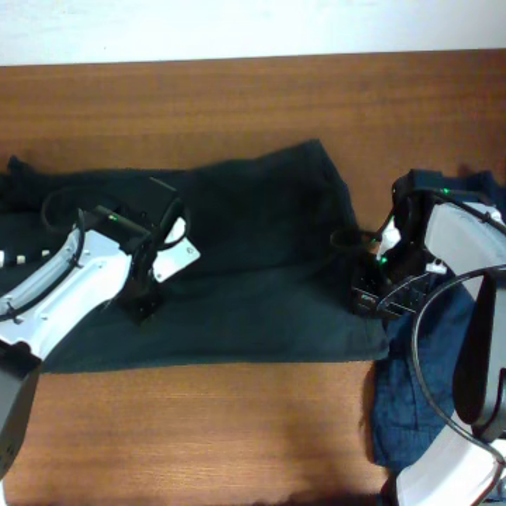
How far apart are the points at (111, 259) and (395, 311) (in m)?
0.445
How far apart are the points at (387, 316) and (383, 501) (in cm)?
24.8
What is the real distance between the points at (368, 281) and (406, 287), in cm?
5.4
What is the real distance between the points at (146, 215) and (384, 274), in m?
0.327
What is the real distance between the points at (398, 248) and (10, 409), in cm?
53.2
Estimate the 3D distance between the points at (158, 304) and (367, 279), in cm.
28.1
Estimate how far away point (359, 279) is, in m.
0.844
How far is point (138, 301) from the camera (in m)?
0.805
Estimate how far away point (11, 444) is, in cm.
49.2
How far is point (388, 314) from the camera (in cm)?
85.2
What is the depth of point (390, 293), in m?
0.825
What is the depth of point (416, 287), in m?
0.804
